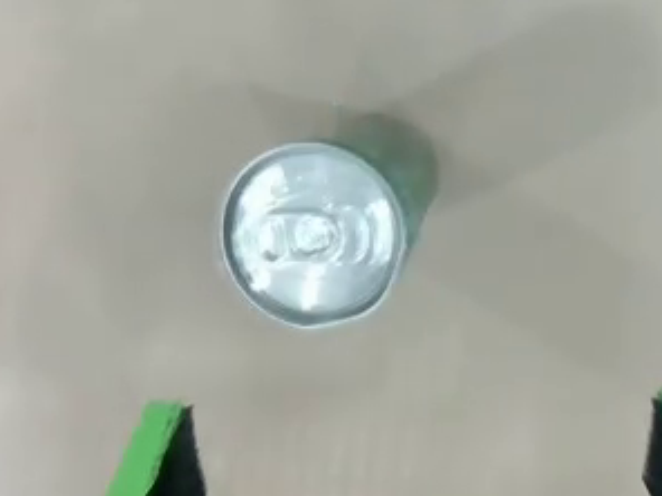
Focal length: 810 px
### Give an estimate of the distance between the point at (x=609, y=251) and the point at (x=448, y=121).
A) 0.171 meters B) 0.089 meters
B

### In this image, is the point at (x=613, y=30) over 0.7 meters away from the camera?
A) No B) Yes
A

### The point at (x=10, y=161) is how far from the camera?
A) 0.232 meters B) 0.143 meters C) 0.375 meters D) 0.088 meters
C

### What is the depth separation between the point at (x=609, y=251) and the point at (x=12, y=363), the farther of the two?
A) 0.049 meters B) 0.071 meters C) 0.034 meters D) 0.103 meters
B

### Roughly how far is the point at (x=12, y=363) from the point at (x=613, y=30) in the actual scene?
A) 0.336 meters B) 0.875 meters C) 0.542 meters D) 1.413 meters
A

